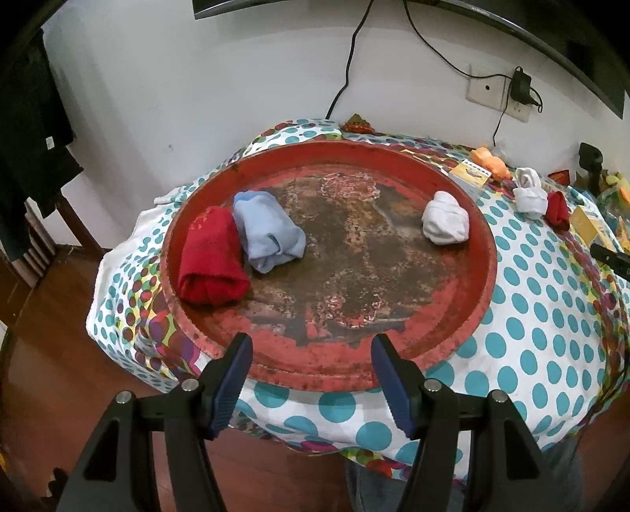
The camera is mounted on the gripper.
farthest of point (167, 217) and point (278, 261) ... Point (167, 217).
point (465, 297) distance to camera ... 181mm.
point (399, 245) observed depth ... 227mm.
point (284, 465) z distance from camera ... 594mm.
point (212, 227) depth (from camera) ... 187mm.
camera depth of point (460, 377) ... 143mm.
